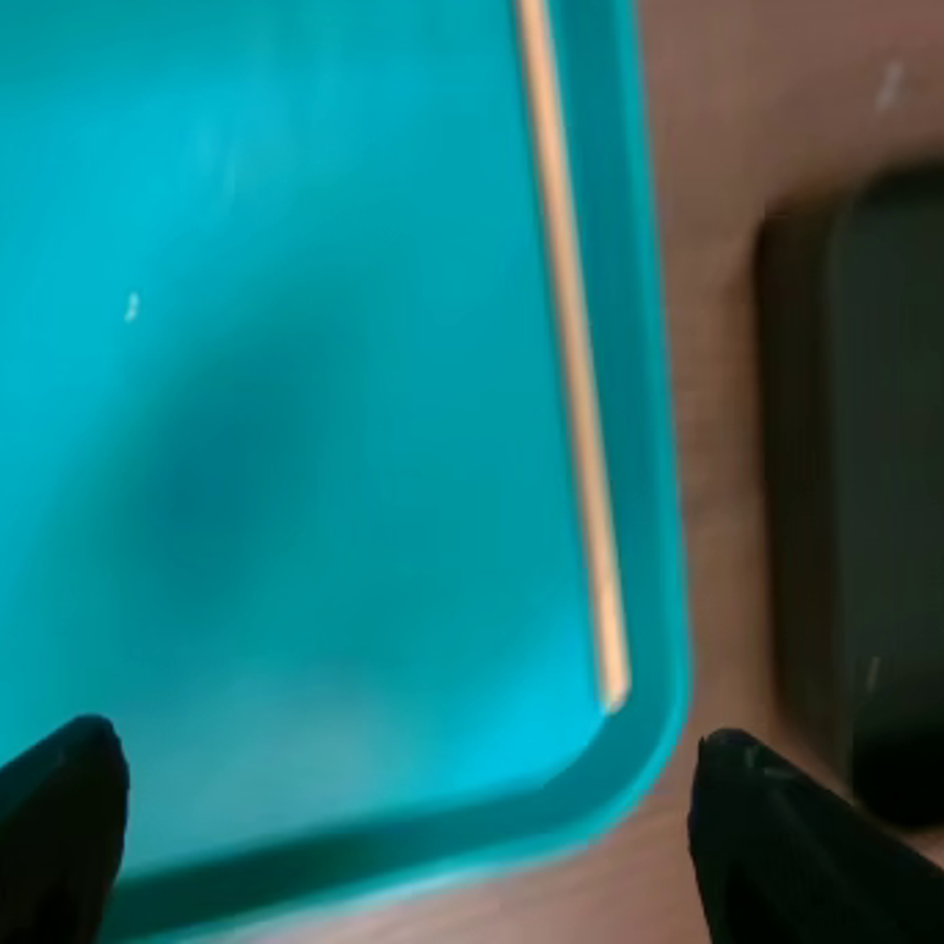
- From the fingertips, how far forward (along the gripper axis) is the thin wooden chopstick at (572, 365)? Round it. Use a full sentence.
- In the gripper's forward direction, the gap from the tips to the thin wooden chopstick at (572, 365) measures 6 inches.
